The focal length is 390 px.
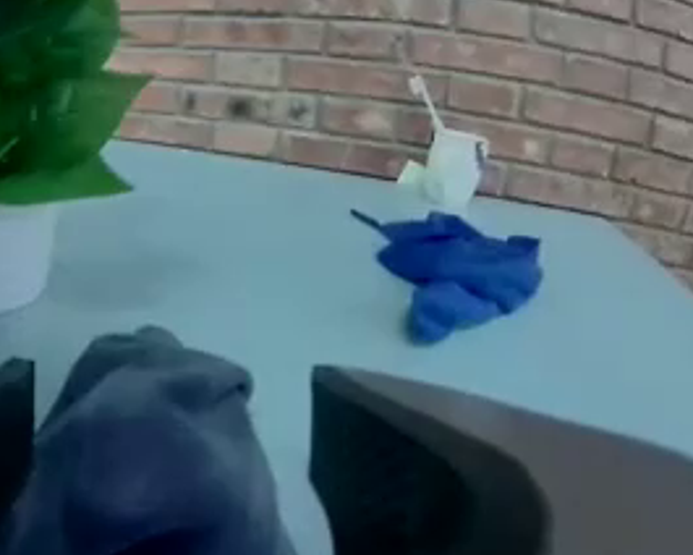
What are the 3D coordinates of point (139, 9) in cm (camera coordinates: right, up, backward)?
(-31.3, 44.7, -49.2)

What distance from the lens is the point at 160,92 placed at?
0.56 metres

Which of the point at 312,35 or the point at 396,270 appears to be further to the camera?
the point at 312,35

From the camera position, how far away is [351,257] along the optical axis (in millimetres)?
377

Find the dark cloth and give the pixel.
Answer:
(113,553)

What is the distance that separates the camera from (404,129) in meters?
0.61

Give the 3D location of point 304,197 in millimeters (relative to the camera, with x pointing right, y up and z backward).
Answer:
(-49, 98, -500)

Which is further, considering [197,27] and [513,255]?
[197,27]

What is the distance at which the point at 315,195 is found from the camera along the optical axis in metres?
0.52

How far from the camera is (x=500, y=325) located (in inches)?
12.95

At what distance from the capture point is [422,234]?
0.41m

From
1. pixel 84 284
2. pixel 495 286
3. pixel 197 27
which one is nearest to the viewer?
pixel 84 284

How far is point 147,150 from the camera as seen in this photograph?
0.58 m

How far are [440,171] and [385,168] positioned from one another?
0.12m

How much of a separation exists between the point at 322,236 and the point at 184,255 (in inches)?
5.66

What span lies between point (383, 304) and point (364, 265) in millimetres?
58

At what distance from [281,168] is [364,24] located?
0.833 ft

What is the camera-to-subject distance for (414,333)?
0.29 m
